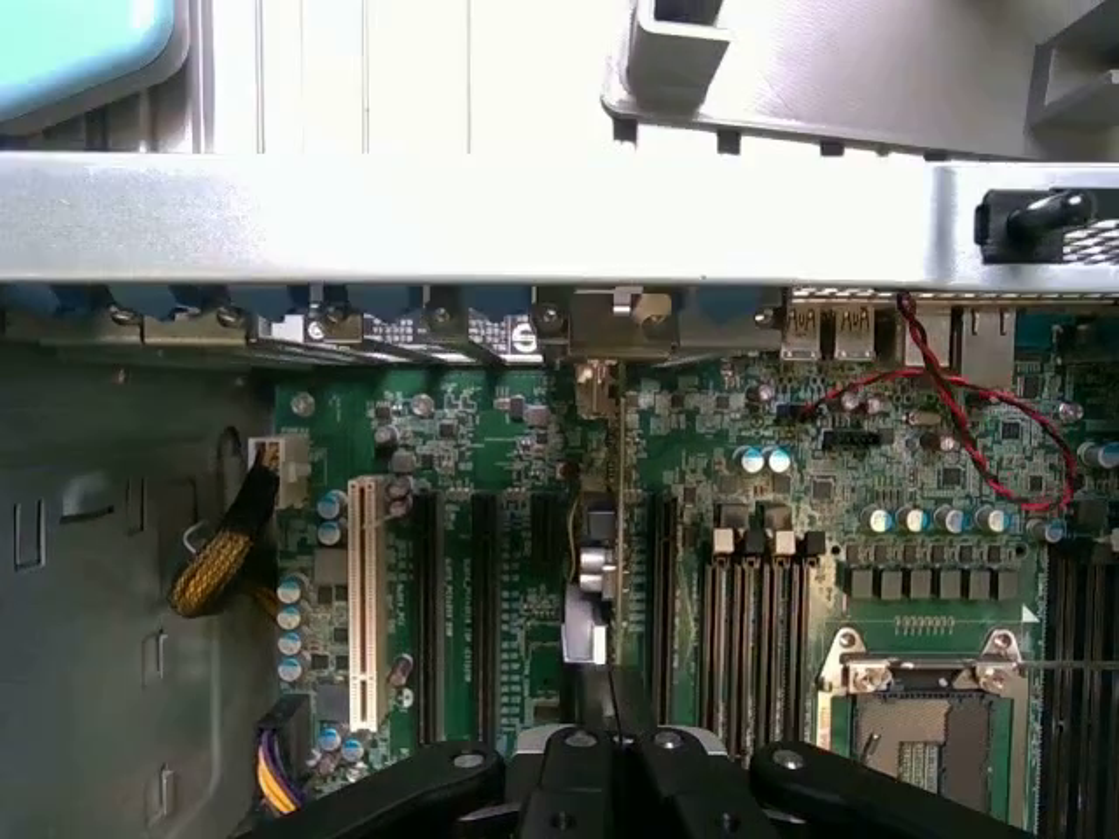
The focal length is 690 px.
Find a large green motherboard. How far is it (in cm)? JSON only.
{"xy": [852, 499], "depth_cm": 24.3}
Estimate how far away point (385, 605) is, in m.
0.242
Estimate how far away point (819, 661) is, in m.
0.246
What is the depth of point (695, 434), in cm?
24.3
